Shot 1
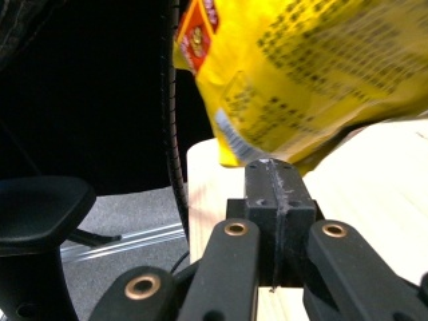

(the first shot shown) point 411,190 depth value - 241 millimetres
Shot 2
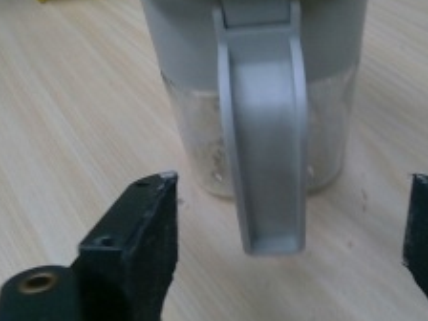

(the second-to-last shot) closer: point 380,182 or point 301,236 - point 301,236
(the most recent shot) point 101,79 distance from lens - 258 millimetres
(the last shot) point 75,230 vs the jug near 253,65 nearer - the jug near 253,65
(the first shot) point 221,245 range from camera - 66 millimetres
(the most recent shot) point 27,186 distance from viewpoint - 213 millimetres
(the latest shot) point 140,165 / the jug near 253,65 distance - 113 millimetres
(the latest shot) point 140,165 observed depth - 212 millimetres
